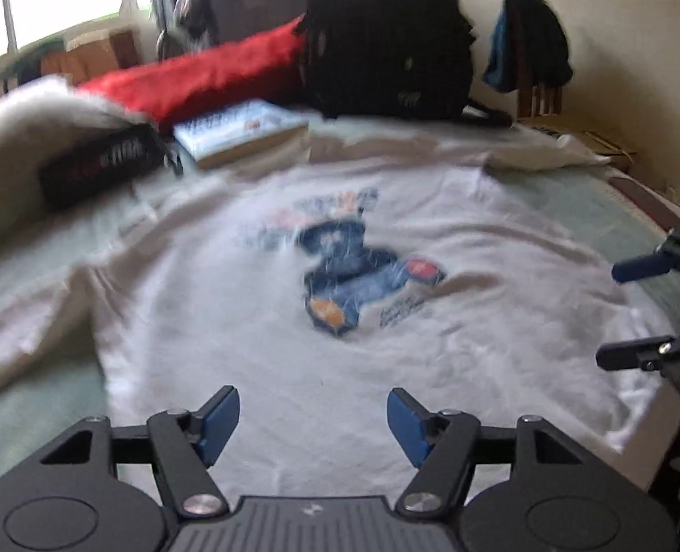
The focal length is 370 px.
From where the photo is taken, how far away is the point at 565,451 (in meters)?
0.072

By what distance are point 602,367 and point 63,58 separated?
1.964 metres

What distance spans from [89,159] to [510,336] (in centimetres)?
59.1

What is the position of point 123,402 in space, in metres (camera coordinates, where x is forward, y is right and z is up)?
(0.181, -0.125, -0.072)

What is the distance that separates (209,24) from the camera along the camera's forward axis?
1.390m

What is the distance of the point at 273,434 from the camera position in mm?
174

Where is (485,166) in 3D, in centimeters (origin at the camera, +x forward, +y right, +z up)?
(44.5, 19.0, 14.4)

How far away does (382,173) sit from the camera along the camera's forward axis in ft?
1.342

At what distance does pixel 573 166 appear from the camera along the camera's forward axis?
0.504 metres

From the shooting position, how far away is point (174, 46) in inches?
60.66

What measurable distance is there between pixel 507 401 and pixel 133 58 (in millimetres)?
1960

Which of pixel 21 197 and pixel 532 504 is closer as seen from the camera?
pixel 532 504

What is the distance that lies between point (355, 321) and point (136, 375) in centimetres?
14.3

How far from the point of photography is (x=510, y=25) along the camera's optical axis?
0.978m

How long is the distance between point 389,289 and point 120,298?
203 millimetres

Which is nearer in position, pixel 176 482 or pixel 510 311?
pixel 176 482

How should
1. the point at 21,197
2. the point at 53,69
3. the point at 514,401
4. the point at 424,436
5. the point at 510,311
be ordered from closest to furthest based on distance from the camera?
the point at 424,436 → the point at 514,401 → the point at 510,311 → the point at 21,197 → the point at 53,69

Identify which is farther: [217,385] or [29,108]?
[29,108]

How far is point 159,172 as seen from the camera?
50.6cm

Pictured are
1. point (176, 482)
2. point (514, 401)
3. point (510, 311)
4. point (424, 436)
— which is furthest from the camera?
point (510, 311)

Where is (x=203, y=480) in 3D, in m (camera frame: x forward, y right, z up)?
(0.063, -0.027, -0.040)

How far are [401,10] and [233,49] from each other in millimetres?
515

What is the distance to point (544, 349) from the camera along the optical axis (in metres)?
0.213
